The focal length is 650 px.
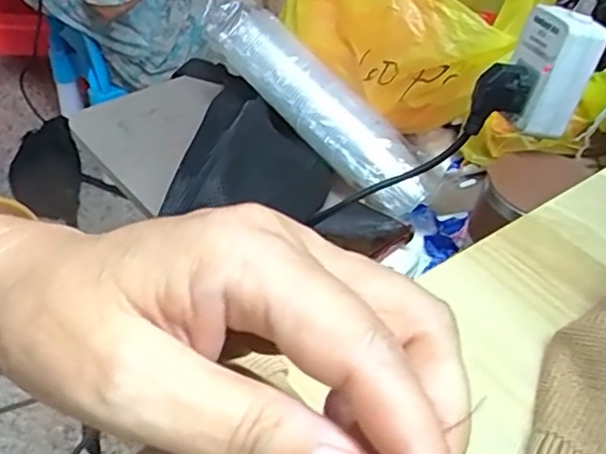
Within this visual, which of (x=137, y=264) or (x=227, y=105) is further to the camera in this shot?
(x=227, y=105)

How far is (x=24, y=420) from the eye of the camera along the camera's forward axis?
1044mm

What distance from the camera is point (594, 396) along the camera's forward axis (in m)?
0.29

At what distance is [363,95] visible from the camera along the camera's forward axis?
652mm

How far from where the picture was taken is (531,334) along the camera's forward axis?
0.33 meters

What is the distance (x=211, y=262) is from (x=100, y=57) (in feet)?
4.00

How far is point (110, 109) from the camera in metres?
0.76

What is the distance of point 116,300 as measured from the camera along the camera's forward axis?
0.485 ft

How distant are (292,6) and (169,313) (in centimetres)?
66.3

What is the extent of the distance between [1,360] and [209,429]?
60mm

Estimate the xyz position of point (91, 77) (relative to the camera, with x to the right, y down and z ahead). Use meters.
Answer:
(-0.430, -0.303, 1.318)

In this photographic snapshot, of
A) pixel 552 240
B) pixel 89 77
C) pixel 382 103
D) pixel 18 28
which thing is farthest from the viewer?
pixel 18 28

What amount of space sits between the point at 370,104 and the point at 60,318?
1.774 feet

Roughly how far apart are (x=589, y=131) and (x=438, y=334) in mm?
489

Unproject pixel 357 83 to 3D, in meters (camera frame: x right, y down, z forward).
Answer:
(0.054, -0.142, 0.644)

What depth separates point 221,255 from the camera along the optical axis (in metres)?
0.14

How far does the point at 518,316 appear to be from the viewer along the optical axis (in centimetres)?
34.1

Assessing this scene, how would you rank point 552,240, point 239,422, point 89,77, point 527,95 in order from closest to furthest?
point 239,422
point 552,240
point 527,95
point 89,77

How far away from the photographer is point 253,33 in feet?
2.24

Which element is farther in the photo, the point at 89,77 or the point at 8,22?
the point at 8,22

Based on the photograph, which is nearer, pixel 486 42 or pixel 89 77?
pixel 486 42

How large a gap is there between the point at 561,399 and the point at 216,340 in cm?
20.5

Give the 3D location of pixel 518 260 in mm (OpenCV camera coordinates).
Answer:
(122, 19, 371)
